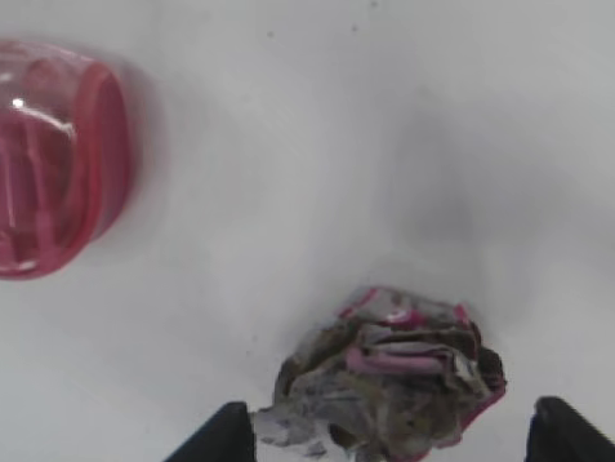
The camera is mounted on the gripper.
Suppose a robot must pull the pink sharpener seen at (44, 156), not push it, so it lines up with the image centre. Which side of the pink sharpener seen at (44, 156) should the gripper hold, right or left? right
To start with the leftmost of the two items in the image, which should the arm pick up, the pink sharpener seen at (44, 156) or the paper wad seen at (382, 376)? the pink sharpener
